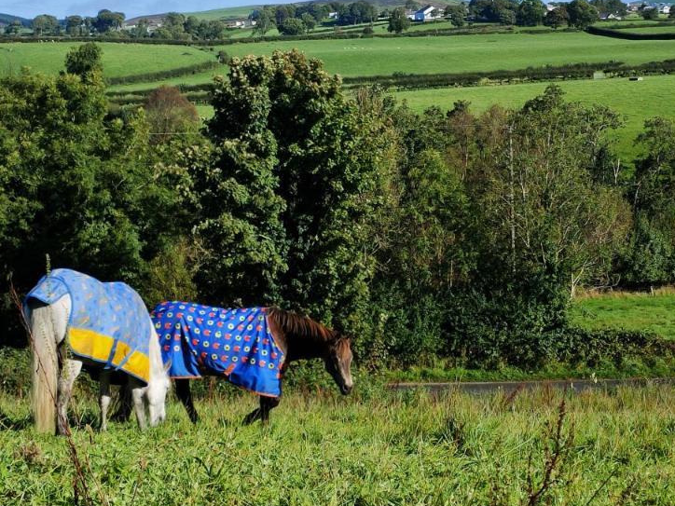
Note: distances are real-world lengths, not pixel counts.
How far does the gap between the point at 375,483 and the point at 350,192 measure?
85.3 feet

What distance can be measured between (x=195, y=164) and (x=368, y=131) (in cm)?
594

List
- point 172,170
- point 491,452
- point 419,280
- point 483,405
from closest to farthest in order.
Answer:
point 491,452, point 483,405, point 172,170, point 419,280

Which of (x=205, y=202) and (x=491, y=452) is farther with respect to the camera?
(x=205, y=202)

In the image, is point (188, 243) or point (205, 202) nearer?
point (205, 202)

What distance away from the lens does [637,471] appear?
7.59 meters

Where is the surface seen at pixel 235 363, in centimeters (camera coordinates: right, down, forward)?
(-124, 135, 1170)

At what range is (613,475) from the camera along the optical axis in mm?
7677

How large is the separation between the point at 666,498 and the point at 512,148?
42.5m

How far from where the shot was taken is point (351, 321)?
3364cm

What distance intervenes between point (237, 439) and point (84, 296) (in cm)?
240

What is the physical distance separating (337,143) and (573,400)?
68.0 ft

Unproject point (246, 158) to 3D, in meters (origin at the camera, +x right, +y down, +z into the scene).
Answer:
(-2.98, -3.10, 31.64)

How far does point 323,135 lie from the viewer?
32.3m

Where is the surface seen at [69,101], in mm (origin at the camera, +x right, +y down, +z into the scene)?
(-14079, -7996, 51008)

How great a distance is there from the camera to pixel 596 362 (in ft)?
131

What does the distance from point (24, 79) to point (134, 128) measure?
688 cm

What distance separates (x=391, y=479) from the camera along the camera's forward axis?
7126mm

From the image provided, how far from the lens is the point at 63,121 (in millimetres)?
49599

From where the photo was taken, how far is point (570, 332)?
1620 inches

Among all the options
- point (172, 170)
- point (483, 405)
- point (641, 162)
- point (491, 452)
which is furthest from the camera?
point (641, 162)

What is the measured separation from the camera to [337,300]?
33.5 metres

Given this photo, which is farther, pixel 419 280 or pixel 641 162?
pixel 641 162
